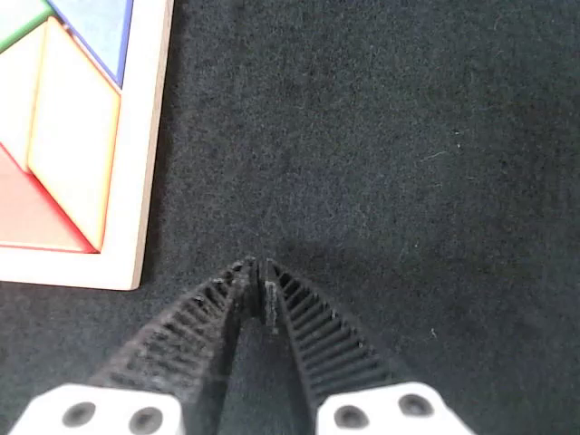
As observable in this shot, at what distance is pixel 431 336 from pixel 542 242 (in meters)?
0.050

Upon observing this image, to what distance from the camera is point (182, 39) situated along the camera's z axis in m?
0.140

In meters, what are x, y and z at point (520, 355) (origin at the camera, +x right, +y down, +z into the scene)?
(0.079, 0.048, 0.138)

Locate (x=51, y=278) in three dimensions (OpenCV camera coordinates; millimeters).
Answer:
(-71, 21, 126)

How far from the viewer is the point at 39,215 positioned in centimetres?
12.8

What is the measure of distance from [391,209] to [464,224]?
26mm

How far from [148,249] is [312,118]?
0.230 feet

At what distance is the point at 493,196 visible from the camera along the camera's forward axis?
0.463ft

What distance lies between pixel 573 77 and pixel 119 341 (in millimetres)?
179

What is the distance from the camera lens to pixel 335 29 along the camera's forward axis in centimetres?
14.2

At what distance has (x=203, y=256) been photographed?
13.5cm

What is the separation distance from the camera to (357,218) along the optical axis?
0.455 ft

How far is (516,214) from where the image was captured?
14.1 cm

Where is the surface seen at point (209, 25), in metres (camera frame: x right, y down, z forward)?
(-0.025, -0.063, 0.140)

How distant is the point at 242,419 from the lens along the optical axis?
133 mm

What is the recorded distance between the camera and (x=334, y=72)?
5.56 inches

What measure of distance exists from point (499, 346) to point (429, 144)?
2.82 inches

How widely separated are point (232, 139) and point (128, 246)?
0.048 meters
